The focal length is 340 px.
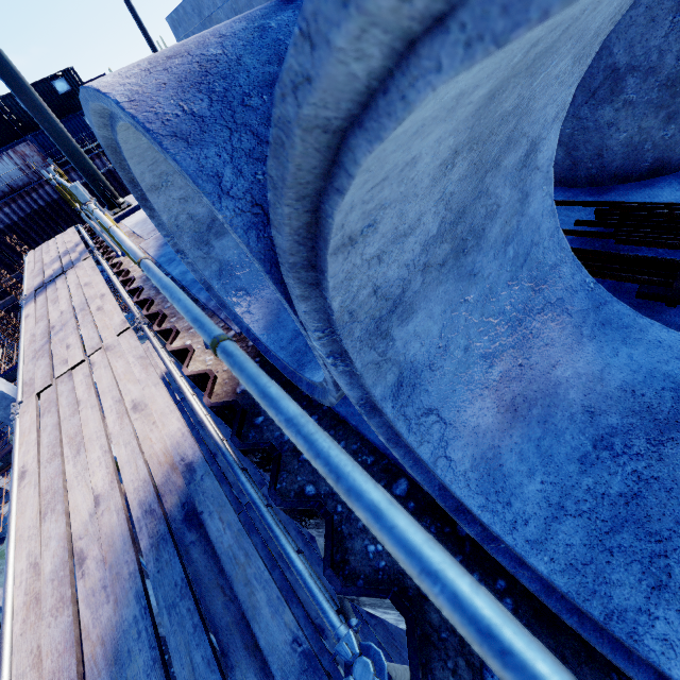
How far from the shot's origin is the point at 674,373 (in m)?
1.41

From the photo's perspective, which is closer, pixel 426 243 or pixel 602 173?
pixel 426 243

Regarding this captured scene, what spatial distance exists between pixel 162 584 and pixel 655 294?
298 centimetres

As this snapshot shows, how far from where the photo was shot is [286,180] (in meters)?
0.55

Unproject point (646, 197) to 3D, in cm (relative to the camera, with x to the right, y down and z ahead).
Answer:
(213, -99, 237)

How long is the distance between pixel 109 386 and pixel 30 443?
2.61 feet

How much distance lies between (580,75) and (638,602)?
5.55 feet

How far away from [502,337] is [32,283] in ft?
29.2

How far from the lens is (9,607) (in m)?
2.05

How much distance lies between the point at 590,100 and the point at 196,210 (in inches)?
108

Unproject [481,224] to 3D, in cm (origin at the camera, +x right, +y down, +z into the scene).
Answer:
(53, -43, 127)

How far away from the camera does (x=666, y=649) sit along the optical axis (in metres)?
0.92

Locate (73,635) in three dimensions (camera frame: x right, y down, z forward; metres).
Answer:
(-1.37, 1.53, 1.75)

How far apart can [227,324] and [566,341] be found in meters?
2.54

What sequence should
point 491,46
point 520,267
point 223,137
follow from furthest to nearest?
point 520,267 > point 223,137 > point 491,46

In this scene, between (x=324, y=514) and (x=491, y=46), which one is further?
(x=324, y=514)

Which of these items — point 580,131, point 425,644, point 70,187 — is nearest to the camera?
point 425,644

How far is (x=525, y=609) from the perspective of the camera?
122 centimetres

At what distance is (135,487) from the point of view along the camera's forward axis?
2.31 m

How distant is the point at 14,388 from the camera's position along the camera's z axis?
8.57 meters

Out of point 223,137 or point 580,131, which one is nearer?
point 223,137

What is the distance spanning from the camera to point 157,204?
201cm

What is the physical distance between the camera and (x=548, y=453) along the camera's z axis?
132 cm
